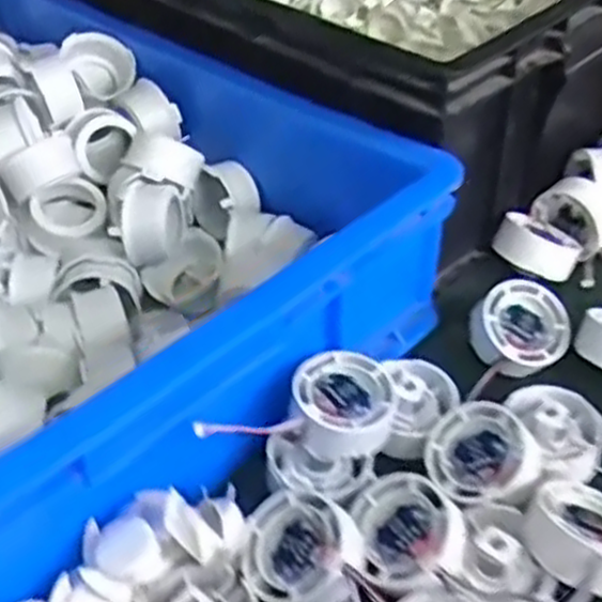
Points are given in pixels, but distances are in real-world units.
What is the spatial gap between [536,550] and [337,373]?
0.429 ft

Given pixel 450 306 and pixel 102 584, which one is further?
pixel 450 306

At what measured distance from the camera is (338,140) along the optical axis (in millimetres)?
519

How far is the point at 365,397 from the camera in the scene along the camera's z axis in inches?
17.21

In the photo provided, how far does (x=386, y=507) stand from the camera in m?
0.409

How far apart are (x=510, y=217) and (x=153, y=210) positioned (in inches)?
9.21

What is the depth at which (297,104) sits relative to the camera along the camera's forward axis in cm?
53.7

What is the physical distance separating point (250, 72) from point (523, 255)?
0.733 feet

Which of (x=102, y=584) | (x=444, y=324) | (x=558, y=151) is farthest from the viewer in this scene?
(x=558, y=151)

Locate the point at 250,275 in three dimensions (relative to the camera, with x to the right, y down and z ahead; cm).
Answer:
(-3.1, -1.6, 50.8)

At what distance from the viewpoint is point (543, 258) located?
0.553m

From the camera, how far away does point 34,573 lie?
0.379 meters

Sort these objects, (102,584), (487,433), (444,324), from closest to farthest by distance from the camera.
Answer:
(102,584) < (487,433) < (444,324)

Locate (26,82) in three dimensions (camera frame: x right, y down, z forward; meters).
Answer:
(-0.187, -0.149, 0.566)

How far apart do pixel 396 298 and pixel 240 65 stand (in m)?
0.204

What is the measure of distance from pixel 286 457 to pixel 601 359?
19.1 cm

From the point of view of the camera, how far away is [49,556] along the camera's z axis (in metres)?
0.382

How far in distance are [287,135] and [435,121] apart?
0.125 meters

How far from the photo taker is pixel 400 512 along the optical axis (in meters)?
0.405

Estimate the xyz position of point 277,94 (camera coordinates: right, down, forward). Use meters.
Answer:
(-0.016, -0.137, 0.550)

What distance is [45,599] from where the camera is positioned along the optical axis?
378mm

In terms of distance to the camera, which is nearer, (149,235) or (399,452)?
(399,452)

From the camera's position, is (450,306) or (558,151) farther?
(558,151)
